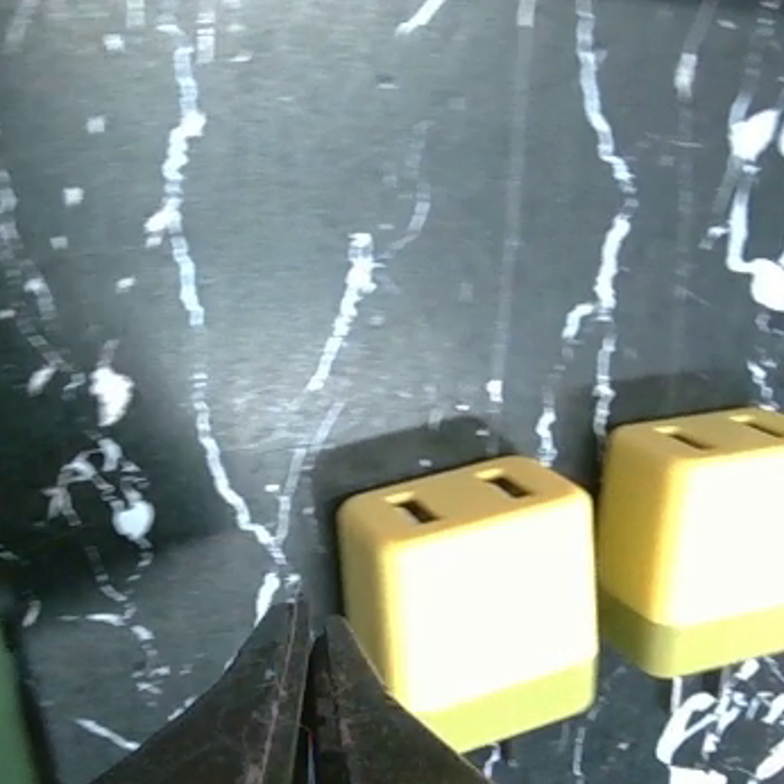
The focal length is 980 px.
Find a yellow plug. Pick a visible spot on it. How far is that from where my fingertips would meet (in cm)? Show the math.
Where the fingertips would meet: at (306, 620), depth ≈ 14.9 cm
Yellow plug: at (463, 540), depth ≈ 15.9 cm
Ahead = object depth - fingertip depth = 15.9 - 14.9 = 1.0 cm
Right of the fingertips ≈ 2.5 cm
Down from the fingertips ≈ -1.2 cm
Distance = sqrt(ahead^2 + right^2 + down^2) = sqrt(1.0^2 + 2.5^2 + (-1.2)^2) = 2.9 cm
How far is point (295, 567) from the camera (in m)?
0.180
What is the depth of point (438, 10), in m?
0.150
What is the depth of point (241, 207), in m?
0.151
